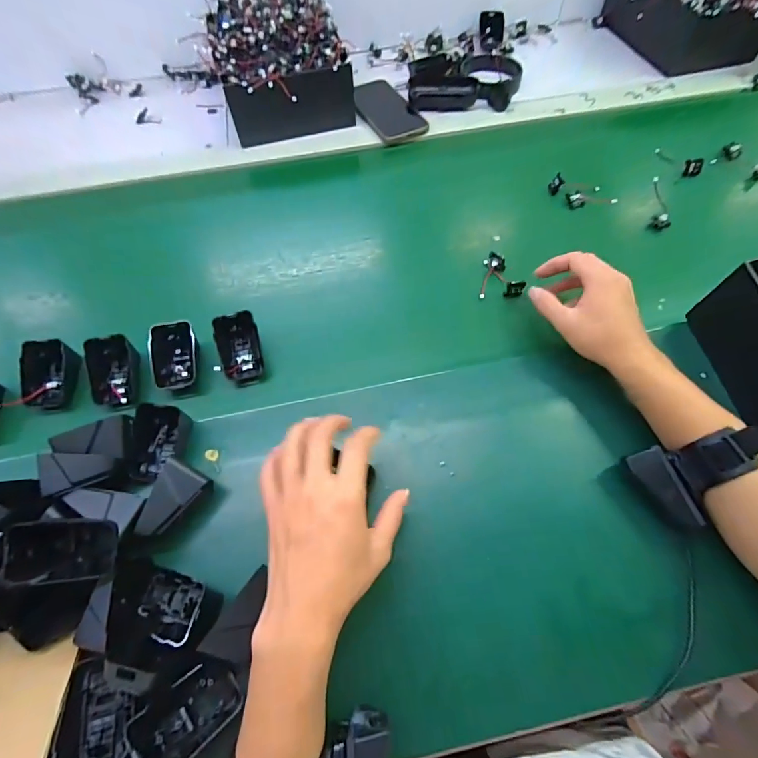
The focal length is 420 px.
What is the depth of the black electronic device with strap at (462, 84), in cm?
67.9
